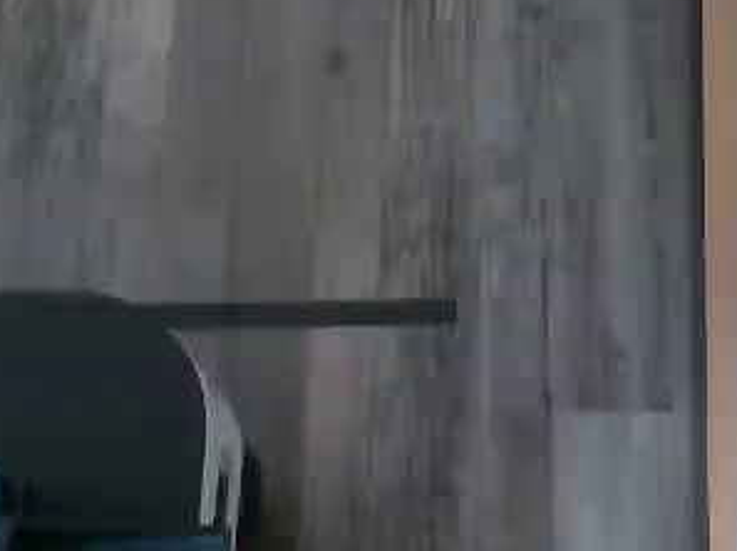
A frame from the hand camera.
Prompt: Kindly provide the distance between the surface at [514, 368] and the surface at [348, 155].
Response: I get 8.0 inches.

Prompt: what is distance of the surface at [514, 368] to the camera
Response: Maybe 41.2 inches.

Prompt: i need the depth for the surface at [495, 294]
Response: Roughly 41.8 inches.

